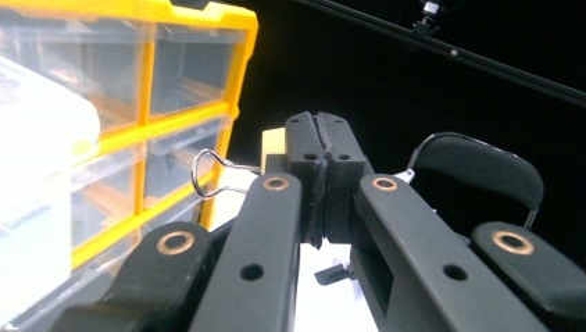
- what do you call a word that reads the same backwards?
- A palindrome
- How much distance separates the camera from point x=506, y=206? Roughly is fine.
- ~115 cm
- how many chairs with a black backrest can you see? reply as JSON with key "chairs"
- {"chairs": 1}
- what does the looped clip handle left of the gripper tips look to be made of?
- Metal wire
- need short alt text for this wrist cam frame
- Closed gripper beside clear-fronted storage drawers
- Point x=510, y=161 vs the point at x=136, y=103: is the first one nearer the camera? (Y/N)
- N
